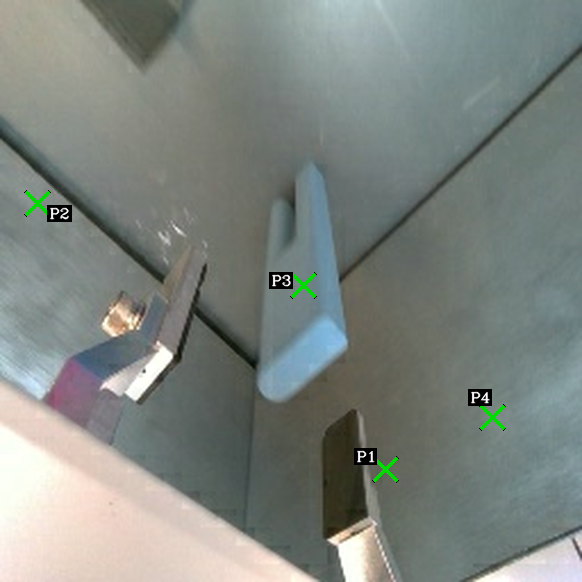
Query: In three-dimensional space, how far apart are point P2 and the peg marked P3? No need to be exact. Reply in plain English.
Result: Point P2 and the peg marked P3 are 23 cm apart.
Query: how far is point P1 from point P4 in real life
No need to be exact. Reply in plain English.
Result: Between point P4 and point P1, the distance is 9 cm.
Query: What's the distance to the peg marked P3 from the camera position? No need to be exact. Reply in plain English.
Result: The peg marked P3 is at a depth of 20 cm.
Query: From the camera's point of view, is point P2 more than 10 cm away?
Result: Yep.
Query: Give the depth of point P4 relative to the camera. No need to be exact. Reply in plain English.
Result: Along the camera's viewing axis, point P4 is 27 cm out.
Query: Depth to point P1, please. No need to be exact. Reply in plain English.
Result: Relative to the camera, point P1 sits at a depth of 31 cm.
